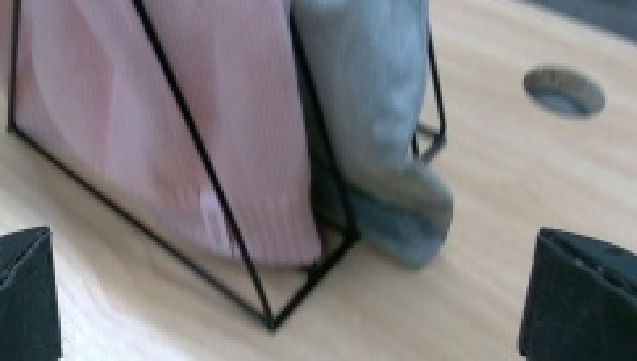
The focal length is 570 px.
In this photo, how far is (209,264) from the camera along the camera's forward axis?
0.263 m

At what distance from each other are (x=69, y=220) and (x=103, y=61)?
0.098 metres

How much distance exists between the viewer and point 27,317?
0.077 m

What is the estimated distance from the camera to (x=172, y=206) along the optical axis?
0.774 ft

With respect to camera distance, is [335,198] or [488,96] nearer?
[335,198]

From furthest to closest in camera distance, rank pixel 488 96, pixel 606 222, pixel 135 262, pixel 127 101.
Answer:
pixel 488 96 > pixel 606 222 > pixel 135 262 > pixel 127 101

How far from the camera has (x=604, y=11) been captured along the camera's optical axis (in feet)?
5.311

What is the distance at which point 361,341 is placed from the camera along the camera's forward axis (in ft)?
0.814

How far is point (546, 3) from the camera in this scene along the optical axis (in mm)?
1622

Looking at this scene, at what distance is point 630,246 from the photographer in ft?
1.003

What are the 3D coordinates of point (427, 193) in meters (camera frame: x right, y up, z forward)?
(0.044, -0.006, 0.245)

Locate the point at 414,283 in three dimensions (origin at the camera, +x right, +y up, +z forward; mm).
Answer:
(44, -48, 273)

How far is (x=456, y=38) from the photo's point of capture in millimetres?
416

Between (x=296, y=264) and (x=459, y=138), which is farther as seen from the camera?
(x=459, y=138)

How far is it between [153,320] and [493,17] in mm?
329

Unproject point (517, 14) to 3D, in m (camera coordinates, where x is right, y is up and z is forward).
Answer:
(0.141, 0.119, 0.445)

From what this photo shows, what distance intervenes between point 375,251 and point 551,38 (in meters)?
0.237

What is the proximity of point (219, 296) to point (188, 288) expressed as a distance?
15mm

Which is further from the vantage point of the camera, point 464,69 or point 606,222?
point 464,69

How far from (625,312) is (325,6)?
5.69 inches

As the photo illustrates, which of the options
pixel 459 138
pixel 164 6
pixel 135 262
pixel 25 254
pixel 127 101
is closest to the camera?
pixel 25 254

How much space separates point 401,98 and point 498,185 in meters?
0.149

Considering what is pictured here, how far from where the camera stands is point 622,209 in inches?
12.73
